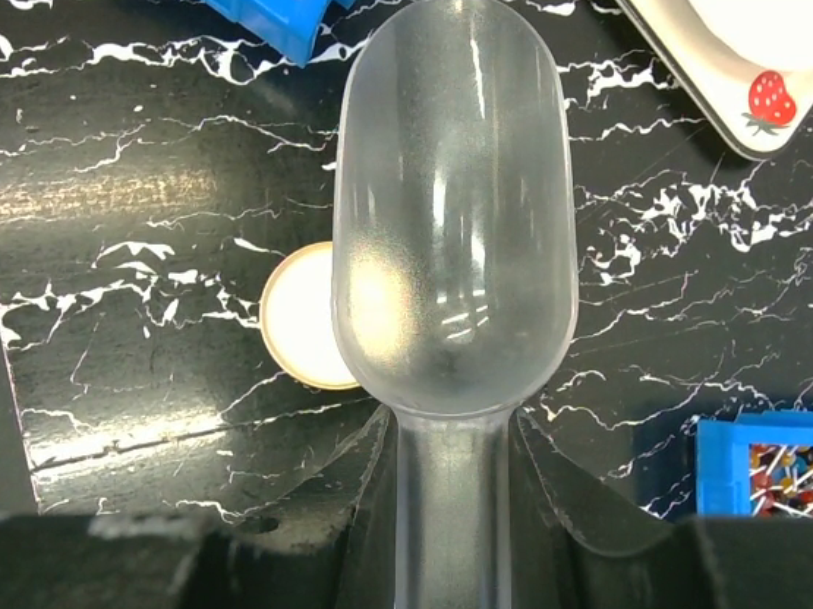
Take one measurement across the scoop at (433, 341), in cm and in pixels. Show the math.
Real size ≈ 5.6 cm
Edge pixels: (337, 341), (569, 341)
Size in pixels = 569 - 337 = 232 px
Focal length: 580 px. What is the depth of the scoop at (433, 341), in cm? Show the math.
Distance from the camera = focal length × real size / size in pixels = 580 × 5.6 / 232 = 14.0 cm
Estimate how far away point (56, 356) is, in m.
0.29
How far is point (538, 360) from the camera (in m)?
0.14
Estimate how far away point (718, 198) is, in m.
0.45
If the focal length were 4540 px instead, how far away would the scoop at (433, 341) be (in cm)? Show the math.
Distance from the camera = focal length × real size / size in pixels = 4540 × 5.6 / 232 = 109.6 cm
